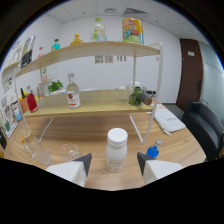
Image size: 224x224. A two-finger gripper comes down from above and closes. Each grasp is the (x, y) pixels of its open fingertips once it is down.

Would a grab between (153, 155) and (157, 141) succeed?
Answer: Yes

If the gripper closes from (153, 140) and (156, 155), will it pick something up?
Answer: Yes

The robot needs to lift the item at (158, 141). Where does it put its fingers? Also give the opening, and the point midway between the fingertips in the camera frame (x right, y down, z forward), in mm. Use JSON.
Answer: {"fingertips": [[152, 141], [158, 154]], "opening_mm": 54, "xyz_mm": [127, 103, 219]}

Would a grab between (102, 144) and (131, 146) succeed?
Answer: Yes

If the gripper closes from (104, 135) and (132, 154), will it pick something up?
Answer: Yes

